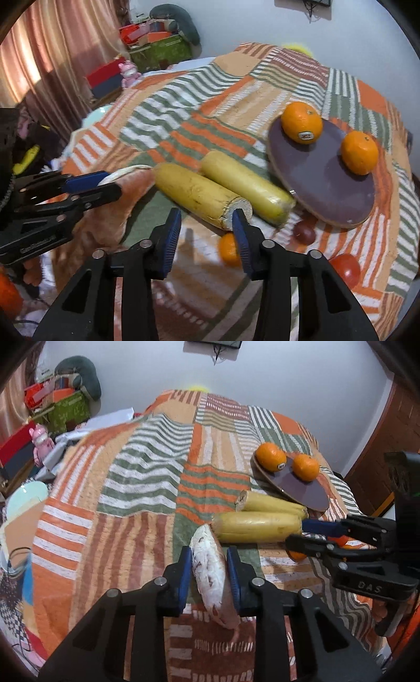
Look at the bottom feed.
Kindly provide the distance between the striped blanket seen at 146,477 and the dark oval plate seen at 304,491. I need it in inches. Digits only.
11.8
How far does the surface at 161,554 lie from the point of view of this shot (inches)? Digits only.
6.0
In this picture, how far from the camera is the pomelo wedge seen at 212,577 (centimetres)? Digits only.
10.0
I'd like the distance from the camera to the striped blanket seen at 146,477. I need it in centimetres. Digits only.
21.6
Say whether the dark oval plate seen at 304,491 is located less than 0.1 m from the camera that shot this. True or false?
false
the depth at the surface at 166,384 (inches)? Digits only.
38.2
